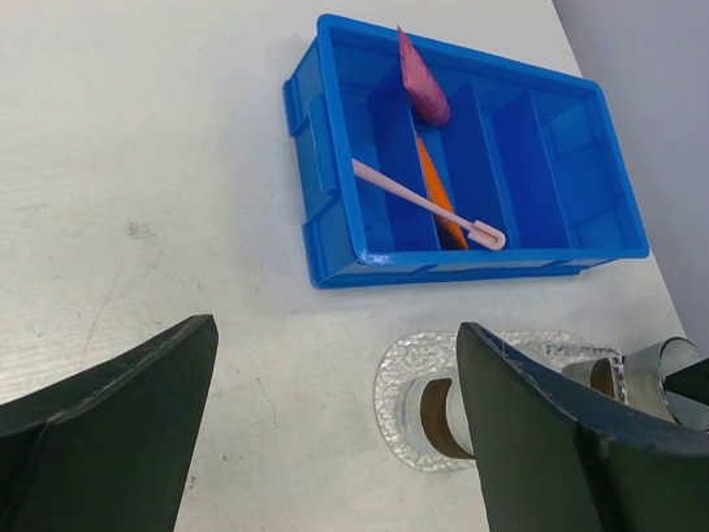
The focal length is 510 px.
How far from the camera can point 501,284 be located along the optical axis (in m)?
0.52

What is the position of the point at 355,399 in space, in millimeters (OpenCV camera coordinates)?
(1, 106, 403)

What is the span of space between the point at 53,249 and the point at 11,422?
296 millimetres

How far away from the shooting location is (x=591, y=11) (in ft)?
2.38

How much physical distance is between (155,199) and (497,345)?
1.034ft

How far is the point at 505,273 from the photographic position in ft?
1.65

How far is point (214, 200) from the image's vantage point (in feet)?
1.28

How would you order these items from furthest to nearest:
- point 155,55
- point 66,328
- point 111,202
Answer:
point 155,55 → point 111,202 → point 66,328

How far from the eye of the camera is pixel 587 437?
6.8 centimetres

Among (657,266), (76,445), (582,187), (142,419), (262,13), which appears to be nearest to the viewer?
(76,445)

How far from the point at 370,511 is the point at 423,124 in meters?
0.36

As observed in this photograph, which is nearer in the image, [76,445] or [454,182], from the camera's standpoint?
[76,445]

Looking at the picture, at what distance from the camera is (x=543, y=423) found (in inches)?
3.20

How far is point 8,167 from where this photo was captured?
328mm

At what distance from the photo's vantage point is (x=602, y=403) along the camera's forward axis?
0.09 metres

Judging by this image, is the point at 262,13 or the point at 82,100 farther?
the point at 262,13

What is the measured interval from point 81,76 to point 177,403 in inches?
13.41

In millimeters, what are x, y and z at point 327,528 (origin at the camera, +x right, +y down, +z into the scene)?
(-20, 189, 363)

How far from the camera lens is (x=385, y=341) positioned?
1.416 ft

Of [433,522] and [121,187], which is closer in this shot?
[121,187]

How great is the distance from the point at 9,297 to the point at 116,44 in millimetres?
206

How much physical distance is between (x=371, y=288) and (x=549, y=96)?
300 millimetres

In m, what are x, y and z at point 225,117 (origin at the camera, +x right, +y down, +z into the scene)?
(-0.105, -0.121, 0.416)
